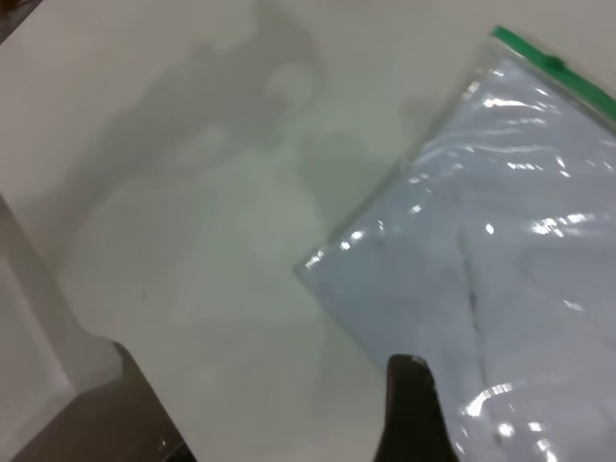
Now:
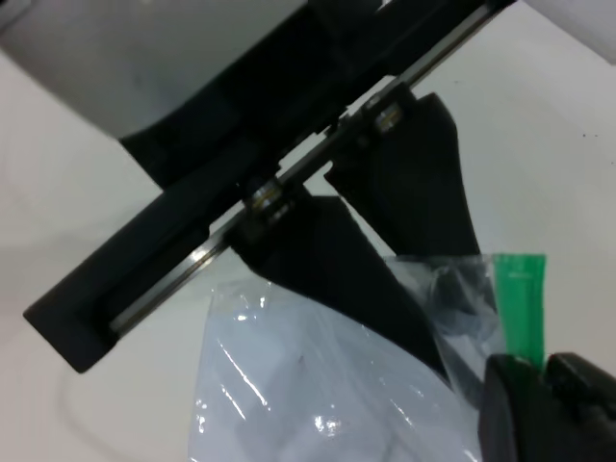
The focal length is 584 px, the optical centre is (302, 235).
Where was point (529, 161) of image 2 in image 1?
out of view
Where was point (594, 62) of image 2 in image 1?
out of view
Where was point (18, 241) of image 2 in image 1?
[225, 130]
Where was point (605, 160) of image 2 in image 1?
out of view
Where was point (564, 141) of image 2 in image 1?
out of view
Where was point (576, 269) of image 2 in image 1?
out of view
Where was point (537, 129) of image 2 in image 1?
out of view
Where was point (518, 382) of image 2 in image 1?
on the gripper
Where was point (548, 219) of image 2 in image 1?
out of view
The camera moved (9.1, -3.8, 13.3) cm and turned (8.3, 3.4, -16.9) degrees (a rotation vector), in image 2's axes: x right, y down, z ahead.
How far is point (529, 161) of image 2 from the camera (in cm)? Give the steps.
In image 1: out of view, so can't triangulate
Estimated depth ≈ 30.7 cm
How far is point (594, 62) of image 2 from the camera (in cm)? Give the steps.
In image 1: out of view, so can't triangulate
Estimated depth ≈ 33.6 cm
